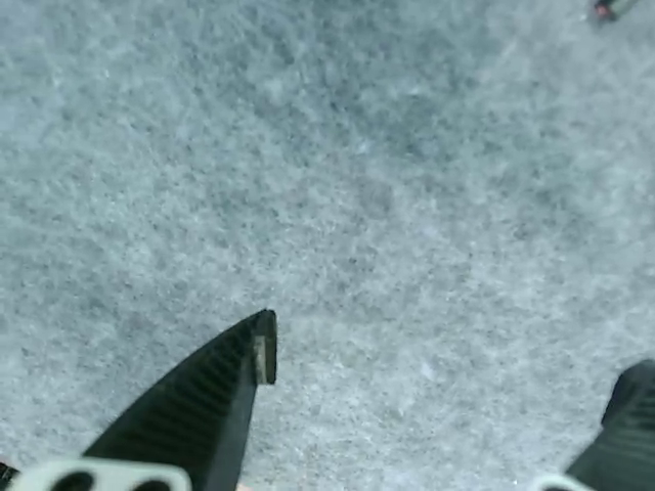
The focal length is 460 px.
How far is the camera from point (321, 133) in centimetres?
12.2

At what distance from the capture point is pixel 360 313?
149mm

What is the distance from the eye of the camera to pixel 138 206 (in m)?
0.135

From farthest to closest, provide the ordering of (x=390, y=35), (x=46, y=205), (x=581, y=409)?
(x=581, y=409), (x=46, y=205), (x=390, y=35)

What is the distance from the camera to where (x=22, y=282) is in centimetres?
14.7

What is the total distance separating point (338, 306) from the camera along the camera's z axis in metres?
0.148

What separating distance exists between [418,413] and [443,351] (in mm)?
30

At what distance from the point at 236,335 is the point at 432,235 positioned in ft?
0.201

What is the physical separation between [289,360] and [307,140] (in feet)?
0.251

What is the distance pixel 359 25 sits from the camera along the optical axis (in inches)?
4.32

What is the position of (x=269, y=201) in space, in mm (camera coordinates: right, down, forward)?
(-15, -12, 132)

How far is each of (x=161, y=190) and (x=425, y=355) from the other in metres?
0.099

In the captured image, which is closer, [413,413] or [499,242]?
[499,242]

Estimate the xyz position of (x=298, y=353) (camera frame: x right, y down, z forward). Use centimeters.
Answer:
(-0.8, 3.8, 15.7)

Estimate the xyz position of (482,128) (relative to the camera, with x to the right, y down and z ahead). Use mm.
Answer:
(41, -29, 118)

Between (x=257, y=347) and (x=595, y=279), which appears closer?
(x=257, y=347)

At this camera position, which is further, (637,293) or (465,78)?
(637,293)

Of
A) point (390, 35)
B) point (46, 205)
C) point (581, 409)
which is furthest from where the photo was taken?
point (581, 409)

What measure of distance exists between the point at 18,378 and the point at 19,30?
11.7 cm

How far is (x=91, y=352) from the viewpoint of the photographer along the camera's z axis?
0.159m

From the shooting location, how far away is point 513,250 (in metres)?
0.135

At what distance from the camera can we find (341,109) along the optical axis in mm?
119
